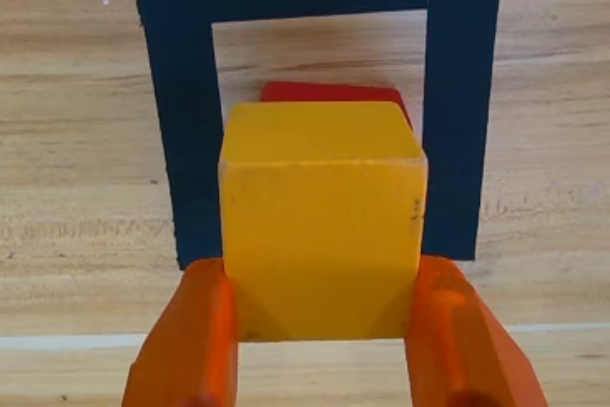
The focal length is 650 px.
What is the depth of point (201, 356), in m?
0.110
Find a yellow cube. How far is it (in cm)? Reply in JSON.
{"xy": [319, 223], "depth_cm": 12.8}
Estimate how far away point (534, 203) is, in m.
0.212
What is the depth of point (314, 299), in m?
0.138
